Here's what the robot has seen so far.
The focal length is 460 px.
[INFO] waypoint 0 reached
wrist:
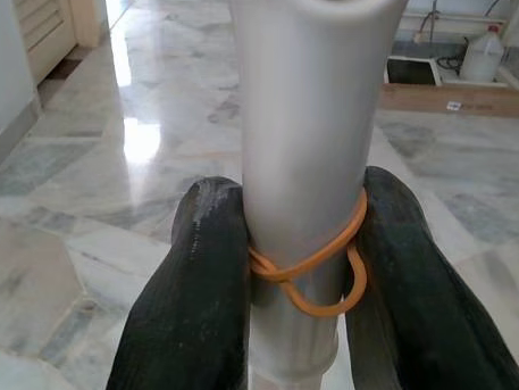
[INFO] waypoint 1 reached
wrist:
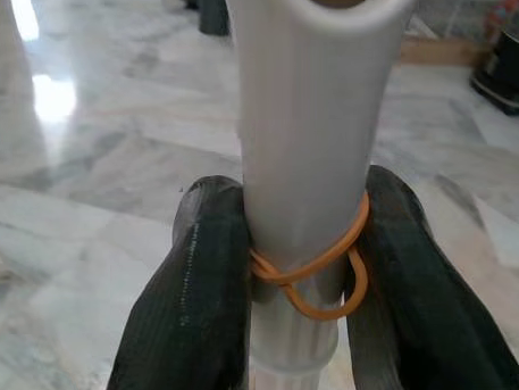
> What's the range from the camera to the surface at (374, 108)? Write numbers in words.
Six centimetres.
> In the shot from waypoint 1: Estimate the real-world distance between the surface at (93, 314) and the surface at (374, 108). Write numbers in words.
Ninety-two centimetres.
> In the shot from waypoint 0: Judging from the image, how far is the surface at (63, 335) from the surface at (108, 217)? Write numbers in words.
Thirty-four centimetres.
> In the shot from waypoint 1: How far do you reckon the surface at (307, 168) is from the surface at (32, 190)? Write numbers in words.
One hundred fifteen centimetres.
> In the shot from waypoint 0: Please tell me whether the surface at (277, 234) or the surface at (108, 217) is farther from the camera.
The surface at (108, 217).
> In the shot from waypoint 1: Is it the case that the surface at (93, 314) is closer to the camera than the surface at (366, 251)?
No.
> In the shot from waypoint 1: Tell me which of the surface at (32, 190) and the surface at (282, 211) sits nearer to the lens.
The surface at (282, 211).
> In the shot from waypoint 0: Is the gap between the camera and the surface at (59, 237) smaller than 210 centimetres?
Yes.
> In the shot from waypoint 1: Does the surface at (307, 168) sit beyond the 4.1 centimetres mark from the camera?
Yes.
